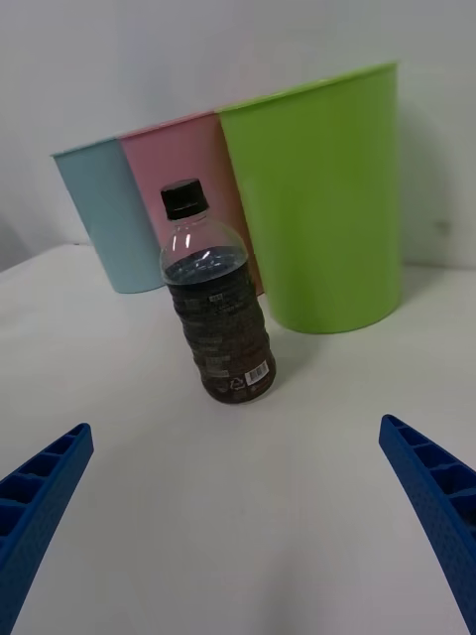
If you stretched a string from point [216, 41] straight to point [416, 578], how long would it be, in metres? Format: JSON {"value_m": 0.570}
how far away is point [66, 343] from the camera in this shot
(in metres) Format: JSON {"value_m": 0.522}
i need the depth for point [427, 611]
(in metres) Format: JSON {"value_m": 0.182}
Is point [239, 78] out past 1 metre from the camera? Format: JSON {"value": false}
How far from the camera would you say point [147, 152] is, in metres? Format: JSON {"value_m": 0.416}
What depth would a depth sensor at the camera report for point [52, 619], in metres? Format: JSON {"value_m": 0.219}
